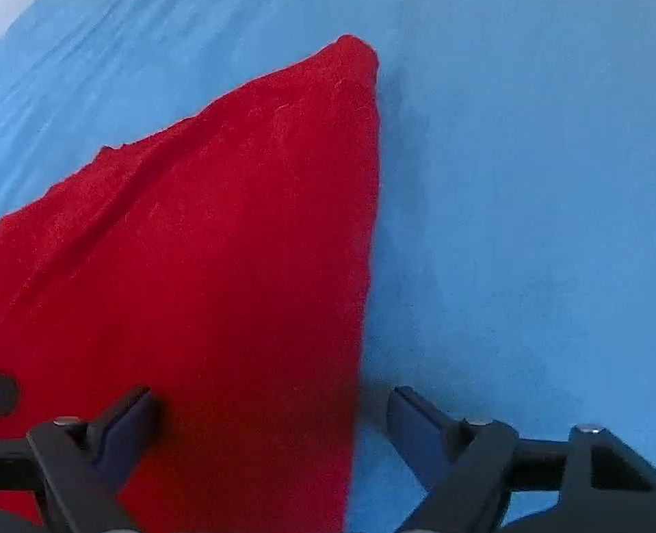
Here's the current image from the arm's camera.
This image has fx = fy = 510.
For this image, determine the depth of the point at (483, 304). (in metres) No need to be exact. 0.16
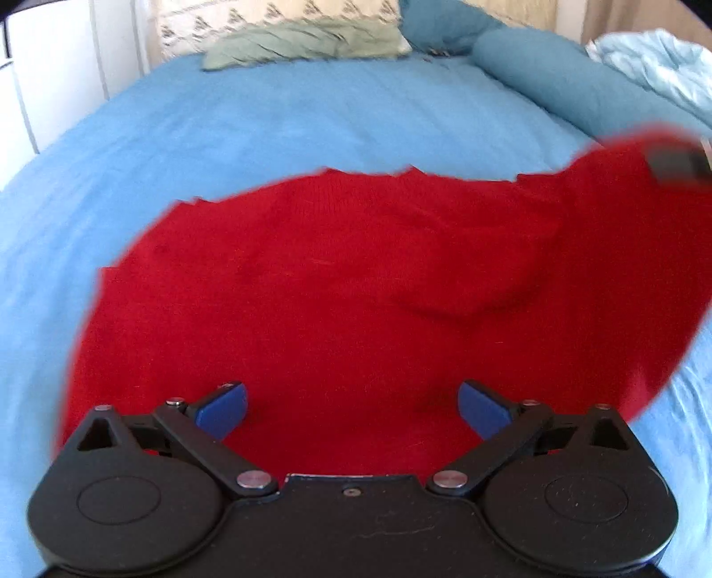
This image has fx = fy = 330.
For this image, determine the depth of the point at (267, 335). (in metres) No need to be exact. 0.18
